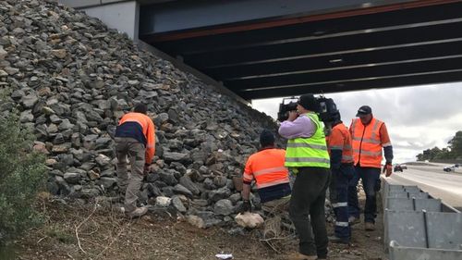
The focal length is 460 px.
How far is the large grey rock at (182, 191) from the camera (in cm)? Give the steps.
Endpoints: (172, 188), (192, 194)
True size ~ 33.7 cm
Apparent size = sqrt((192 - 172)**2 + (194 - 188)**2) = 21 px
Distance = focal length * true size / apparent size = 460 * 33.7 / 21 = 738.2 cm
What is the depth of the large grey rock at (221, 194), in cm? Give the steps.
Endpoints: (208, 197), (230, 190)
True size ~ 38.0 cm
Apparent size = sqrt((230 - 208)**2 + (197 - 190)**2) = 23 px
Distance = focal length * true size / apparent size = 460 * 38.0 / 23 = 760.0 cm
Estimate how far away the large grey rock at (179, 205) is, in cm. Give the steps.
Endpoints: (172, 196), (184, 212)
True size ~ 29.2 cm
Apparent size = sqrt((184 - 172)**2 + (212 - 196)**2) = 20 px
Distance = focal length * true size / apparent size = 460 * 29.2 / 20 = 671.6 cm
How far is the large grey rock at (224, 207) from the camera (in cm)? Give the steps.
Endpoints: (213, 207), (233, 207)
True size ~ 31.1 cm
Apparent size = 233 - 213 = 20 px
Distance = focal length * true size / apparent size = 460 * 31.1 / 20 = 715.3 cm
